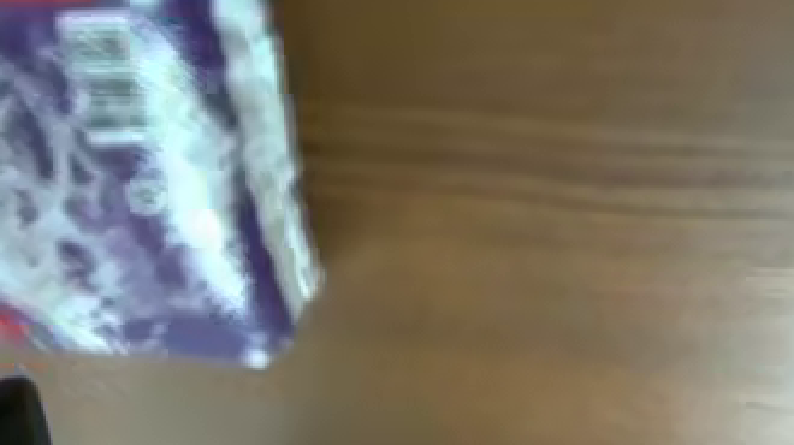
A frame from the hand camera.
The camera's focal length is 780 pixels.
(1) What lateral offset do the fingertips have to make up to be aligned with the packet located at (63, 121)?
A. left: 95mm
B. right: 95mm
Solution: A
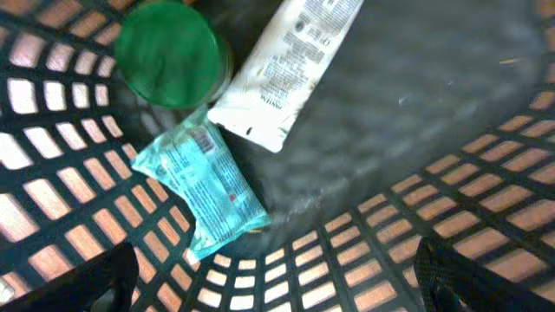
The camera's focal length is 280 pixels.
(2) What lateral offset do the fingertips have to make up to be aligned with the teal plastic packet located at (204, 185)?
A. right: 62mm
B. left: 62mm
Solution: B
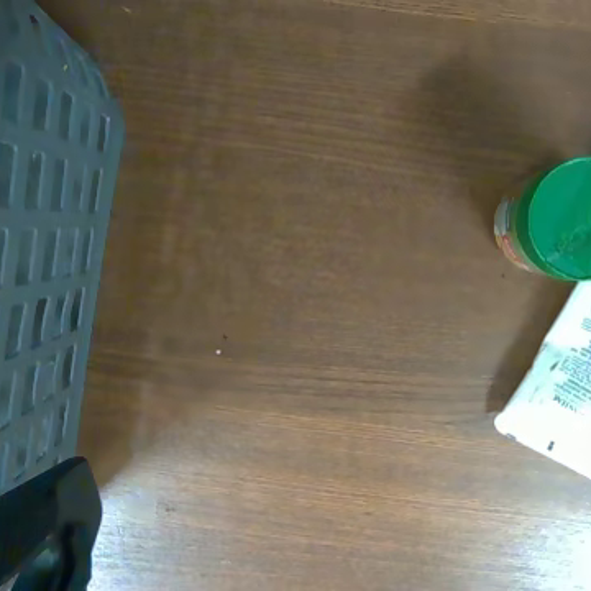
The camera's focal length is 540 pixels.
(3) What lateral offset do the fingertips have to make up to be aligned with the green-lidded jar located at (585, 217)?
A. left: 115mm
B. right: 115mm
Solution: B
